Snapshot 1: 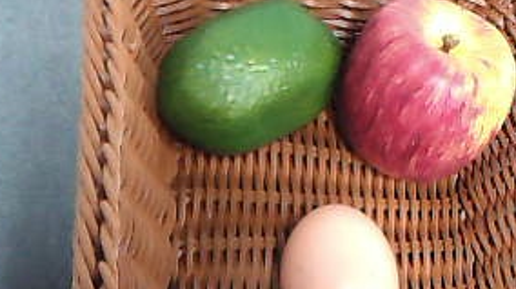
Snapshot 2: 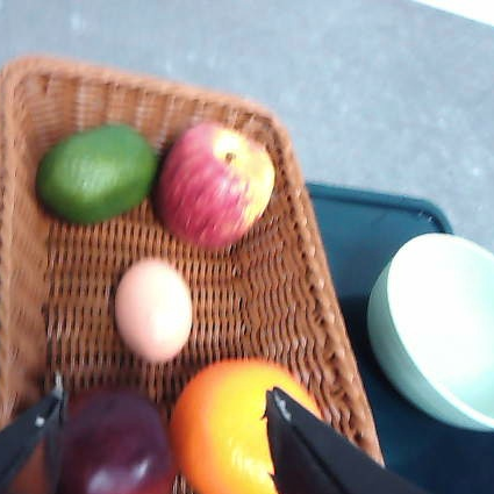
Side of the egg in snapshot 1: right.
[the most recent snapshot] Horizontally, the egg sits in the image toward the left.
